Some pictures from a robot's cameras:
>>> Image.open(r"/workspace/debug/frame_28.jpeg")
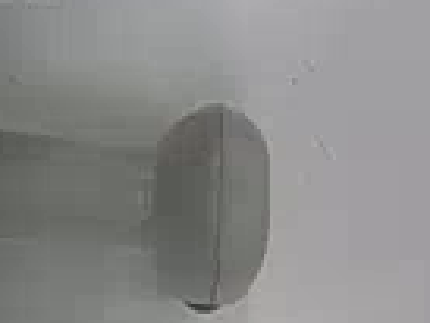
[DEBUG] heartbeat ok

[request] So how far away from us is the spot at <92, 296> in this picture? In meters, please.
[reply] 0.255
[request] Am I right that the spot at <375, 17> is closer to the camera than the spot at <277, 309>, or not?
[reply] no
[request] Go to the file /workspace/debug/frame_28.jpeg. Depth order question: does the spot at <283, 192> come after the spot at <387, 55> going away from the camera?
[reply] no
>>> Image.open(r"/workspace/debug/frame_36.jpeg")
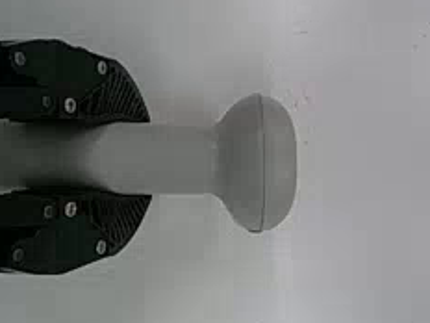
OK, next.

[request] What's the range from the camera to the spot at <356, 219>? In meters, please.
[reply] 0.324
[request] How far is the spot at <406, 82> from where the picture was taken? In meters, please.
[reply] 0.370
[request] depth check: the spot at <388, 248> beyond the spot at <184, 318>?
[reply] yes
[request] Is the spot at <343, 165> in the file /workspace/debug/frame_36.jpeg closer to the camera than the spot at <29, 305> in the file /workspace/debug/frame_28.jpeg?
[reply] no
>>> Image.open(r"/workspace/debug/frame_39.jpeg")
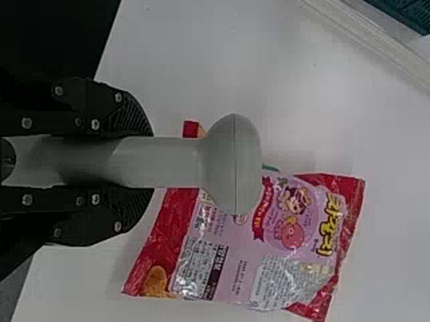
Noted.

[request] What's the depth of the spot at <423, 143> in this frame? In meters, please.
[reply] 0.487
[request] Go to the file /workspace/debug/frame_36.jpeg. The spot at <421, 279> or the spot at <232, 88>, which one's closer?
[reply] spot at <232, 88>
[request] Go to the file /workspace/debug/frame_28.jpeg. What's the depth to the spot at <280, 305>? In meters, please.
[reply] 0.298
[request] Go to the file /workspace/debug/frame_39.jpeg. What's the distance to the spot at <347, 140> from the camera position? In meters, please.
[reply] 0.420
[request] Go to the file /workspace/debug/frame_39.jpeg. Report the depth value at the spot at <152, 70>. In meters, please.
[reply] 0.326
